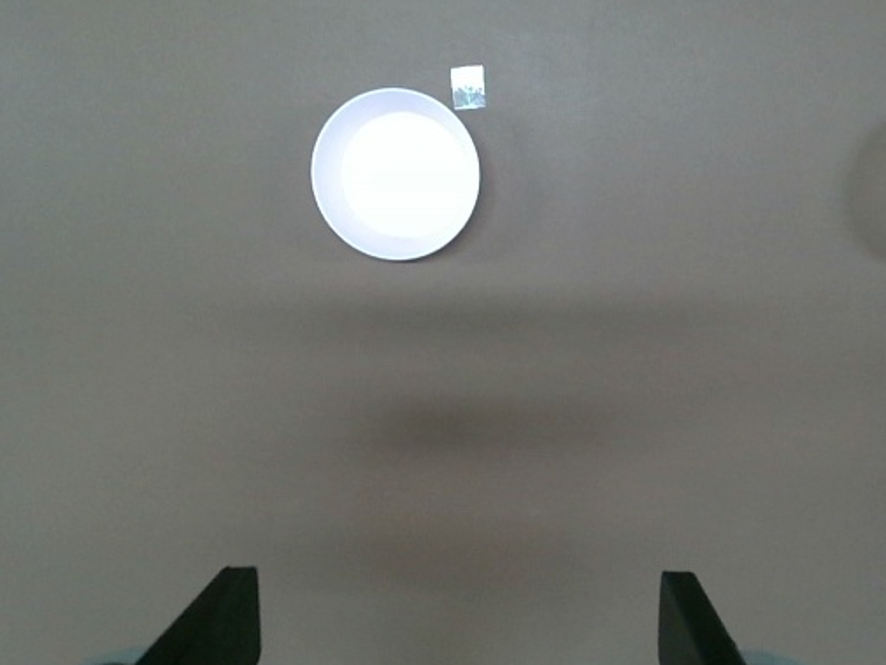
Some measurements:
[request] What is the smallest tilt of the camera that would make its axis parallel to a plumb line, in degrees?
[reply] approx. 12 deg
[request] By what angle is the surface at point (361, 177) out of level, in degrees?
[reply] approx. 5 deg
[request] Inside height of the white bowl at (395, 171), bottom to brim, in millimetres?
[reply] approx. 18 mm
